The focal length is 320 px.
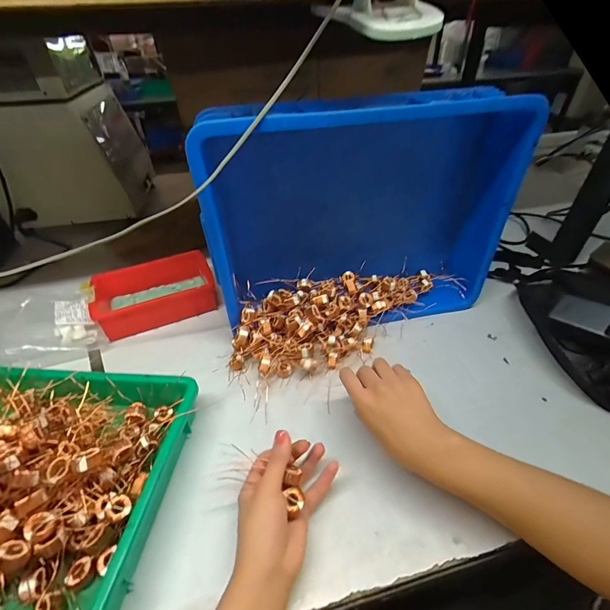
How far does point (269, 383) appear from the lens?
0.458 m

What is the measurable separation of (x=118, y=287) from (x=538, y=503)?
2.295 feet

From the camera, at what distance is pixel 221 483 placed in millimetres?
351

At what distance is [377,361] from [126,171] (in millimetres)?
788

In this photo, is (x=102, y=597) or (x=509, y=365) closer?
(x=102, y=597)

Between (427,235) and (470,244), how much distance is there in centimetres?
7.5

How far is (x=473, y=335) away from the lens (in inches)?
20.96

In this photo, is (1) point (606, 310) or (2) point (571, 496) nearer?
(2) point (571, 496)

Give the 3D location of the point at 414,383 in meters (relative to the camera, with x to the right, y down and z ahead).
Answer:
(0.117, 0.084, 0.347)

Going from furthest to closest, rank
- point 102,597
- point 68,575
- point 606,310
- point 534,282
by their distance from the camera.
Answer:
point 534,282 > point 606,310 > point 68,575 > point 102,597

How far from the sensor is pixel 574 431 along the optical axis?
41.4cm

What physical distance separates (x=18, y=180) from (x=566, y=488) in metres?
1.082

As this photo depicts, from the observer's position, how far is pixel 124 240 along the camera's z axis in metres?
0.872

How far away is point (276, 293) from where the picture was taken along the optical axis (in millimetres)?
483

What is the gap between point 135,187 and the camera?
2.831 ft

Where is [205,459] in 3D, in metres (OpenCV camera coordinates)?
(-0.122, 0.188, 0.395)

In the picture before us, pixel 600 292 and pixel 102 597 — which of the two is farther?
pixel 600 292

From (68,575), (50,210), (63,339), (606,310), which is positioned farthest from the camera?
(50,210)

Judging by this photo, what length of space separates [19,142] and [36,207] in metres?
0.144

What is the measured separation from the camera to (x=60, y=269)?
0.777m

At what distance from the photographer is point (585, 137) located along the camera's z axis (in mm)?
1080

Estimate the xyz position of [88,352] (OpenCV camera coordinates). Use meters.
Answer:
(-0.351, 0.078, 0.526)

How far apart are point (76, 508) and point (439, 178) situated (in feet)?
2.068
